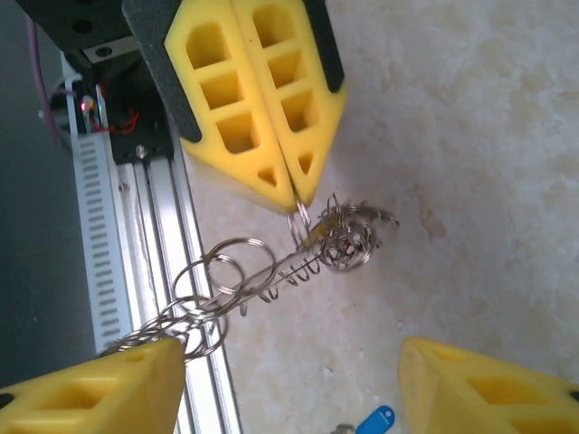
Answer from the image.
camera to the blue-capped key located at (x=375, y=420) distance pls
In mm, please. That's 369mm.
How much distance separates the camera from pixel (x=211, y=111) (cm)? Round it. It's roughly 9cm from the lens.
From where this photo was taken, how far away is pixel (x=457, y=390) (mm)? About 64mm.
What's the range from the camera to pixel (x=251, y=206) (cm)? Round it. It's roughly 43cm from the lens.
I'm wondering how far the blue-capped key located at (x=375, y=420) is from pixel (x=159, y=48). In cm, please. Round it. Roughly 40cm in a straight line.
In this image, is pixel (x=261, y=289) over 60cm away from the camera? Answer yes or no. no
